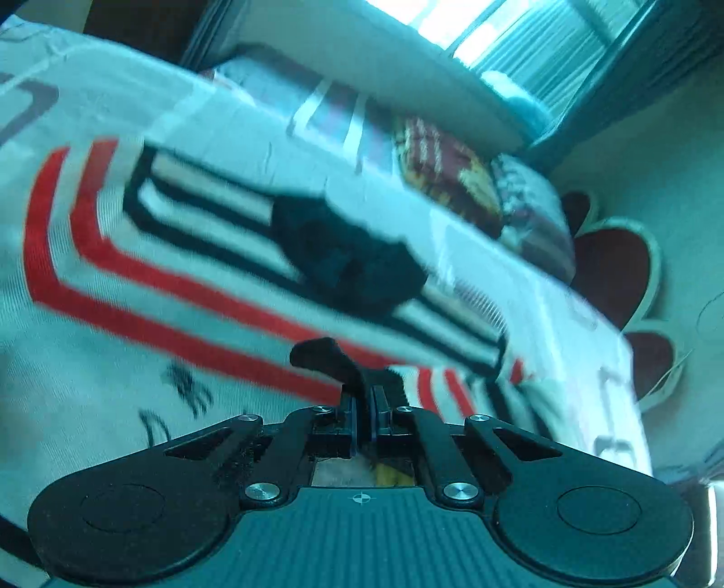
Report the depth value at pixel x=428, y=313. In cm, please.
30.4 centimetres.
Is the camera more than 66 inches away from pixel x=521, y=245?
no
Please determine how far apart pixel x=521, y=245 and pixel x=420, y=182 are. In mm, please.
roughly 522 millimetres
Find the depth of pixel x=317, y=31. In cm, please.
Estimated at 124.5 centimetres.
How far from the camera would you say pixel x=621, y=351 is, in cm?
About 62.6 centimetres from the camera.
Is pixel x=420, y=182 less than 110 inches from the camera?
yes
